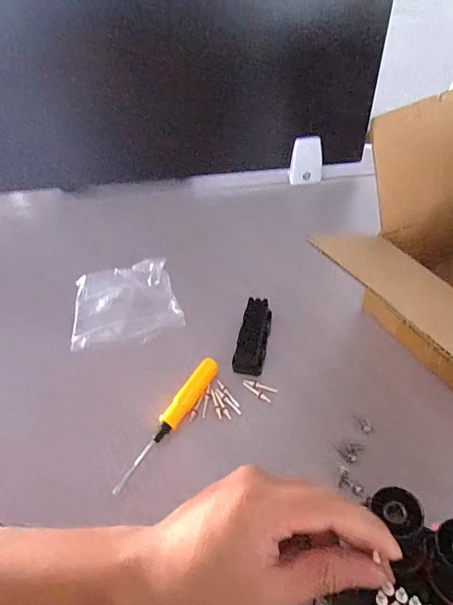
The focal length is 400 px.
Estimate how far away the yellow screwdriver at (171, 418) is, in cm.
32.8
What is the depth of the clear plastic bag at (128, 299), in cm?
41.1
